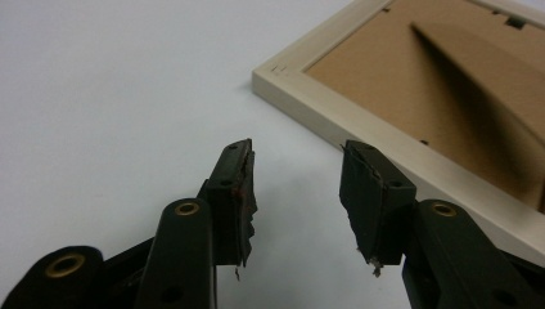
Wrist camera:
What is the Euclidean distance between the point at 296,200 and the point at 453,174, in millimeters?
My estimate is 86mm.
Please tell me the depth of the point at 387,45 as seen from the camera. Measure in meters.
It's roughly 0.218m from the lens.
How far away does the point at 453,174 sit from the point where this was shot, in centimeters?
It's about 15.0cm away.
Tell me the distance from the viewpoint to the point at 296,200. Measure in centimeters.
I'd say 15.6cm.
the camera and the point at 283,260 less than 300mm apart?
Yep.
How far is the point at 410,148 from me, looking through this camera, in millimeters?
I'd say 158mm.
